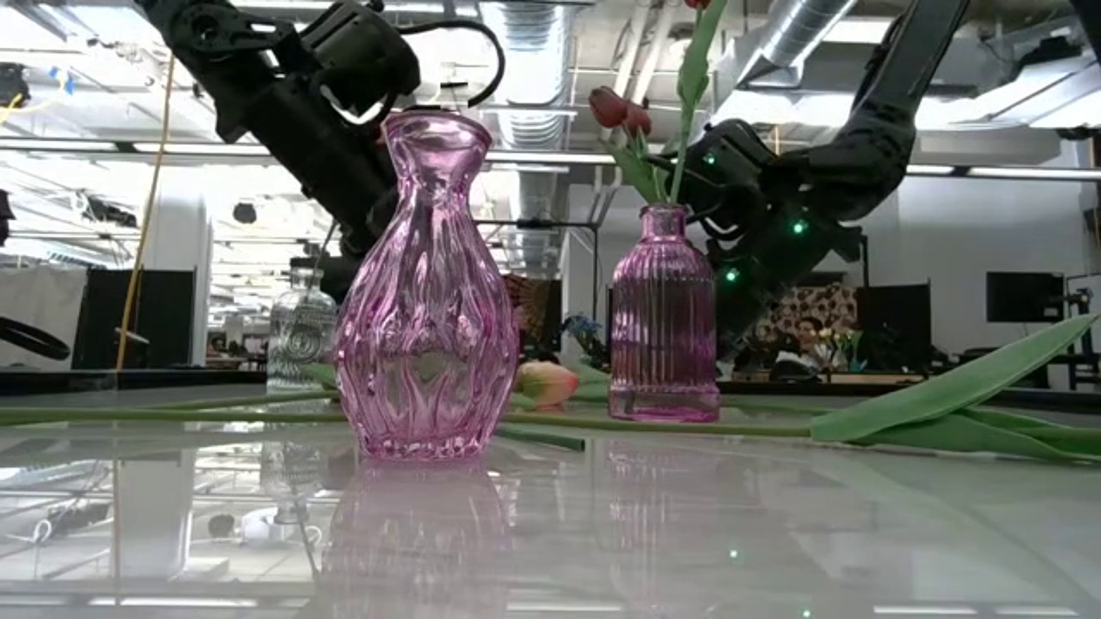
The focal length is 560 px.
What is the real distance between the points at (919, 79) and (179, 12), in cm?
53.5
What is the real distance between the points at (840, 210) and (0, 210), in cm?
62.1
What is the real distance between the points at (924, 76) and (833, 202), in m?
0.110
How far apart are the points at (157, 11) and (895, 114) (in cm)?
53.2
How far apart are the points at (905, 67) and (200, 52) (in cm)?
50.9
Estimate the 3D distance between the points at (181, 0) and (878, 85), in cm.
50.8
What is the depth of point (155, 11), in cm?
39.2
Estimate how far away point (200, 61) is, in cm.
39.3
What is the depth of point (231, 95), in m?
0.431
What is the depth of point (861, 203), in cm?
40.9
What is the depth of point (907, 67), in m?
0.417
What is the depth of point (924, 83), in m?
0.413
